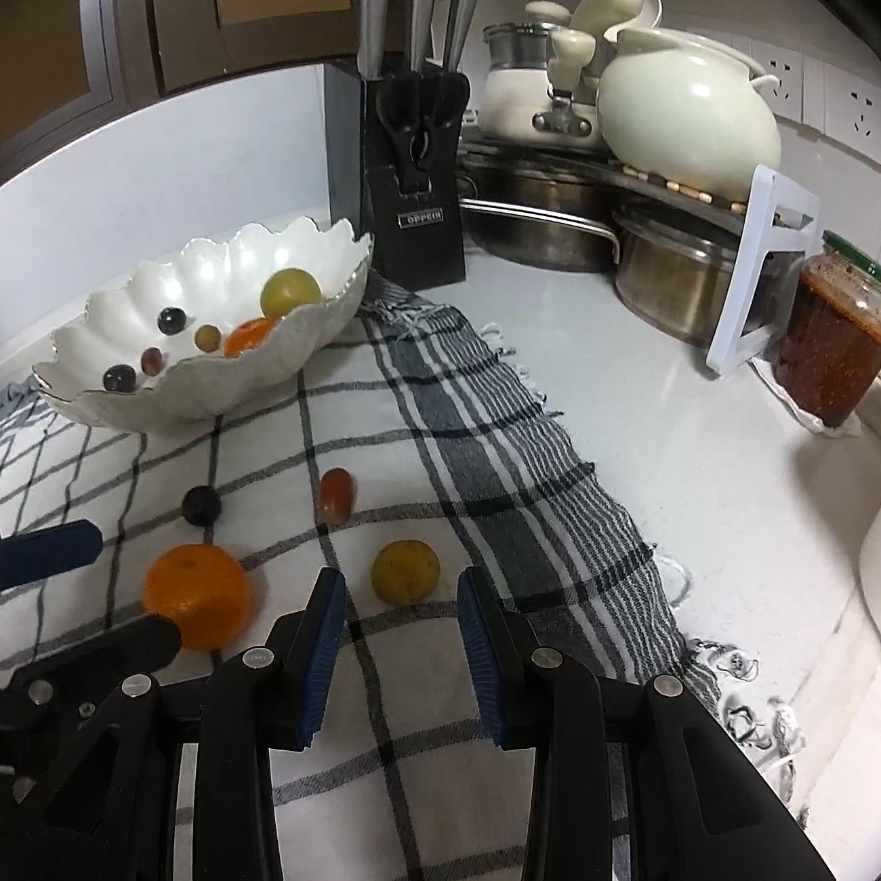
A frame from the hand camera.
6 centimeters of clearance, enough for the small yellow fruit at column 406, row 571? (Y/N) Y
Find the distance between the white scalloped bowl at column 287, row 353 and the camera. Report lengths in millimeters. Roughly 220 millimeters from the viewpoint.
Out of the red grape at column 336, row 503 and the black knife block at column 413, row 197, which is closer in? The red grape is nearer the lens.
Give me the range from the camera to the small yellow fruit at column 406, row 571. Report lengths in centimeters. I'd estimate 15.5 centimeters.
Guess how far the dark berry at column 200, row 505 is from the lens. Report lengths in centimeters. That's 19.5 centimeters.
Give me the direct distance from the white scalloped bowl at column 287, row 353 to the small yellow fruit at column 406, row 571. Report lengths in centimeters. I get 13.7 centimeters.
